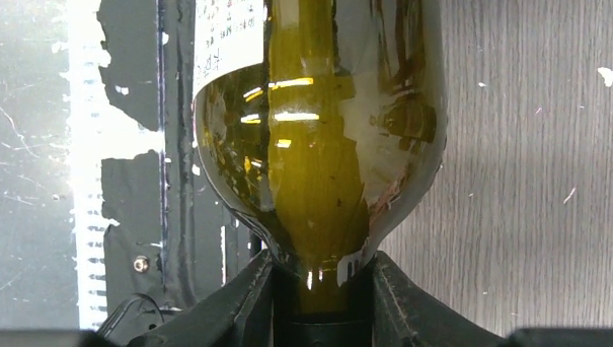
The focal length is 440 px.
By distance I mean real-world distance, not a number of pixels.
distance between pixel column 387, row 296 and pixel column 438, row 24 ... 74 millimetres.
distance between pixel column 526, row 29 and pixel column 602, row 291 ... 148 millimetres.
distance between pixel column 307, row 236 and pixel column 409, row 249 ... 156 millimetres.
closest to lens, pixel column 325, row 333 or pixel column 526, row 29 ... Pixel column 325, row 333.
z offset pixel column 438, row 24 from pixel column 387, row 296 ... 22 millimetres.
pixel column 307, row 236 depth (from camera) ... 109 millimetres.
estimated depth of pixel column 602, row 291 ... 224 millimetres.
